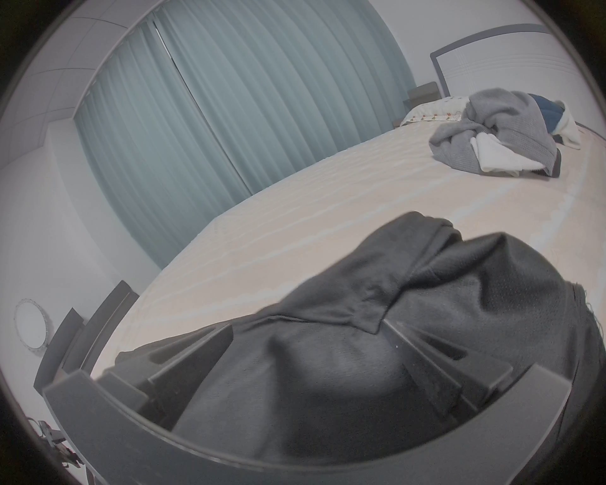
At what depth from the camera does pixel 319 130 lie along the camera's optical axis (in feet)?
3.50

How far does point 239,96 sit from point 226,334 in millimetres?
1451

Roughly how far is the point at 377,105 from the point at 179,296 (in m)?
1.62

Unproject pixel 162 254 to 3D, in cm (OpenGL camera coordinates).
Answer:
(-176.0, -14.2, -166.9)

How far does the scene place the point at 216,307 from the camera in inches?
7.71

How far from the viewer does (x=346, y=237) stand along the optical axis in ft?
0.62

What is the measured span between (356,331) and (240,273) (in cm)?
19.5

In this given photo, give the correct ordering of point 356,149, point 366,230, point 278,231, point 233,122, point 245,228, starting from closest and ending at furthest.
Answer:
point 366,230, point 278,231, point 245,228, point 356,149, point 233,122

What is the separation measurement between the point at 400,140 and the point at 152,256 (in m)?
2.68

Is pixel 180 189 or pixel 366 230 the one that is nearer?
pixel 366 230

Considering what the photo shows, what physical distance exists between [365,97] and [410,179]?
1.26 m

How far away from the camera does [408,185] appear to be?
0.21 m

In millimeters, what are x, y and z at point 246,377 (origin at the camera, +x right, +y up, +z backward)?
(-41, -97, -94)

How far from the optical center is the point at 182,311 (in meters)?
0.23

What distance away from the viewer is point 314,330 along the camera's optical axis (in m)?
0.10

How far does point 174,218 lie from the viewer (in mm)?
1422

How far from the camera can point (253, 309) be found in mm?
162

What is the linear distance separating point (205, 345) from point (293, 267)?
0.13 meters

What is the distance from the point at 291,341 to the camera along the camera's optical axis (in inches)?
4.11

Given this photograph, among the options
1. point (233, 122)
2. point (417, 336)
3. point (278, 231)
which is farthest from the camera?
point (233, 122)

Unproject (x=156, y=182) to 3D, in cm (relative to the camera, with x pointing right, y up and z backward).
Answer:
(-142.7, 59.4, -120.4)

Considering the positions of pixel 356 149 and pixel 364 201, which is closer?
pixel 364 201

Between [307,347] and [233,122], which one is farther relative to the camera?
[233,122]
